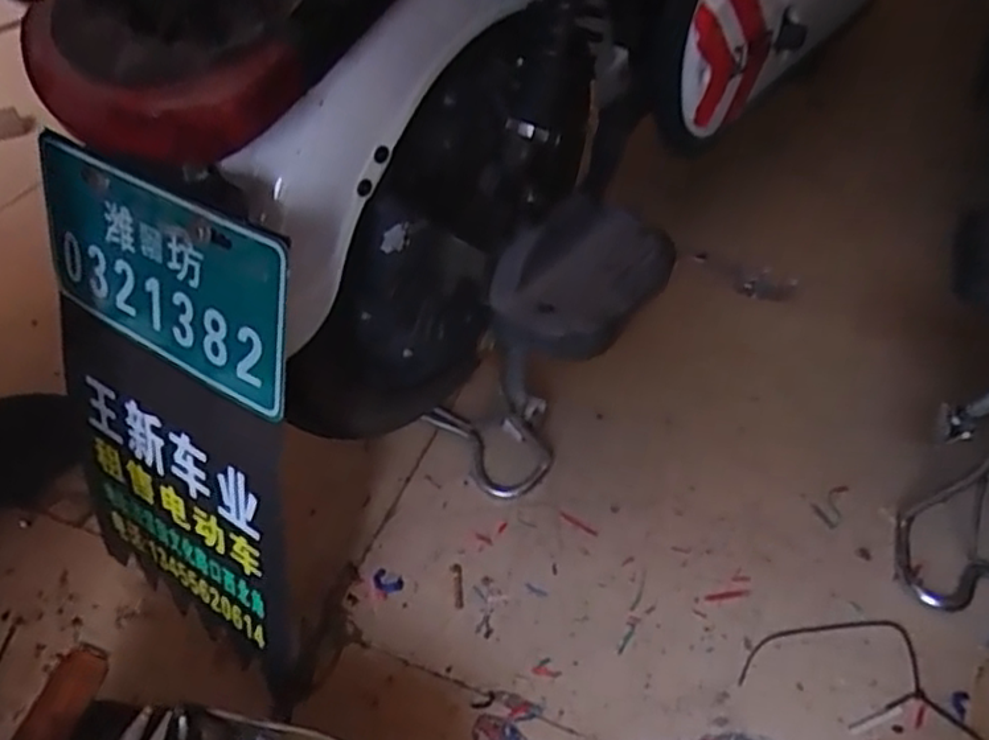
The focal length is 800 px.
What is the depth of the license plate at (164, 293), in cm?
40.6
